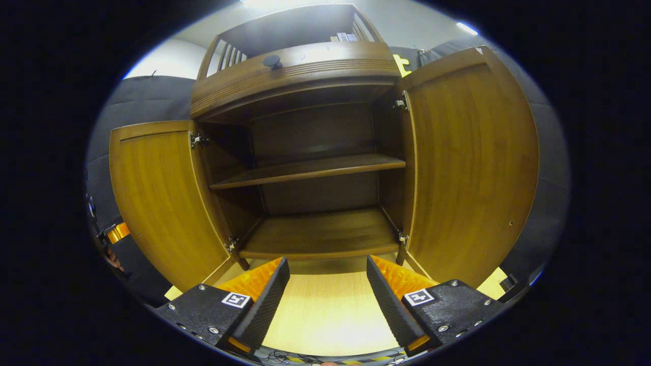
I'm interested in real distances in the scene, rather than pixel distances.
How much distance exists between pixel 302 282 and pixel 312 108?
72.2 centimetres

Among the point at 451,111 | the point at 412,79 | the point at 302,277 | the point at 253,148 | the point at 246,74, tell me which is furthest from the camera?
the point at 253,148

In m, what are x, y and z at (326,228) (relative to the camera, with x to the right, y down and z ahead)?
(0.000, 0.177, 0.593)

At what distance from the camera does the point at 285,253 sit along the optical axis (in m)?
0.458

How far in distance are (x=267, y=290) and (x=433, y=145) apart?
319 millimetres

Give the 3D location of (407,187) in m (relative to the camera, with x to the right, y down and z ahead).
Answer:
(0.196, 0.001, 0.360)

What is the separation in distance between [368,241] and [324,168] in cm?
30.0

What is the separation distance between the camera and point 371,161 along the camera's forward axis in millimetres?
387

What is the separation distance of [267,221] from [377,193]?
1.709 feet

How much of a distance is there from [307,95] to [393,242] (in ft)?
1.730

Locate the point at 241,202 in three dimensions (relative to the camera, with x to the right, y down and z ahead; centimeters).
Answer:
(-32.0, 6.6, 54.9)

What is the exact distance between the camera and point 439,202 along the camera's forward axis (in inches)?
9.55

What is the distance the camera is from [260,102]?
1.073 ft

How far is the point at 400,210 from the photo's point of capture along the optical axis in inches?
17.26

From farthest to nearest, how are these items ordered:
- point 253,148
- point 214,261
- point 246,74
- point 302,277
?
point 253,148 > point 302,277 > point 214,261 > point 246,74

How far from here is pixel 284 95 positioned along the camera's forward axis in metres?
0.310

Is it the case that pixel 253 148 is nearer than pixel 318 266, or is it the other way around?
pixel 318 266

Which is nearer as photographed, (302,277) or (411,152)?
(411,152)

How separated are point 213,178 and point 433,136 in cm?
55.7

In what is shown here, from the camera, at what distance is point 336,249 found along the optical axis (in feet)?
1.511

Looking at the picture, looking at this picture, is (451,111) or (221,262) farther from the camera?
(221,262)

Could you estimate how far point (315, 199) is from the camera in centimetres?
72.9

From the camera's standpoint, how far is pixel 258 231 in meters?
0.614
